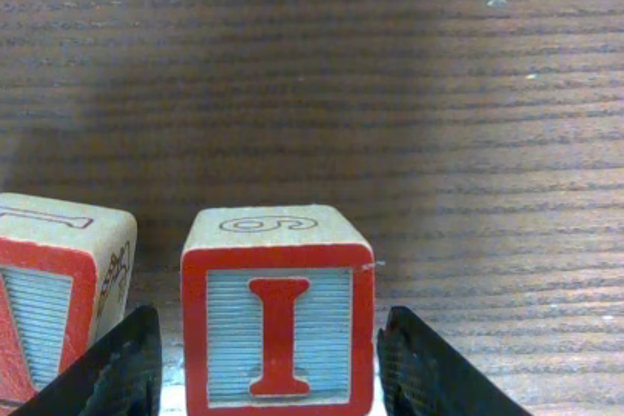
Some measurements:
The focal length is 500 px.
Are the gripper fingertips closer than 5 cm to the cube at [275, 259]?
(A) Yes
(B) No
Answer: A
